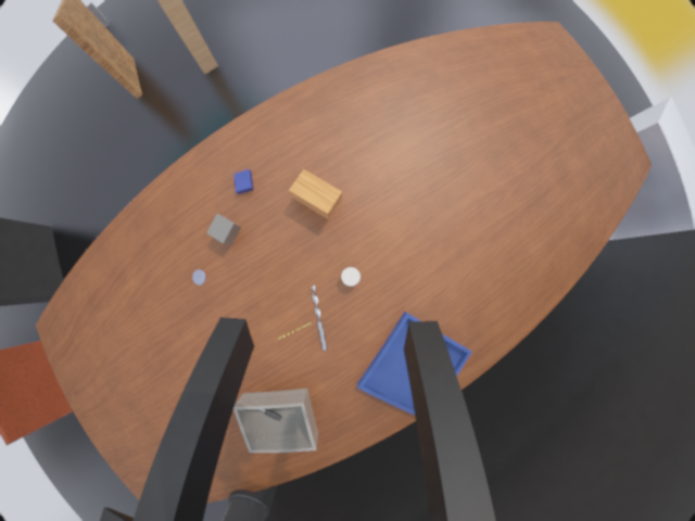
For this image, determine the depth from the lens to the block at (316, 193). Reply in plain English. The block at (316, 193) lies at roughly 346 millimeters from the camera.
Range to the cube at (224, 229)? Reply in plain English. Looking through the camera, the cube at (224, 229) is about 349 millimeters away.
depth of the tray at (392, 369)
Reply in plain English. The depth of the tray at (392, 369) is 380 millimeters.
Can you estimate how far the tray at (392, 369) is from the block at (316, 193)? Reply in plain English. In the real scene, the block at (316, 193) and the tray at (392, 369) are separated by 280 millimeters, point to point.
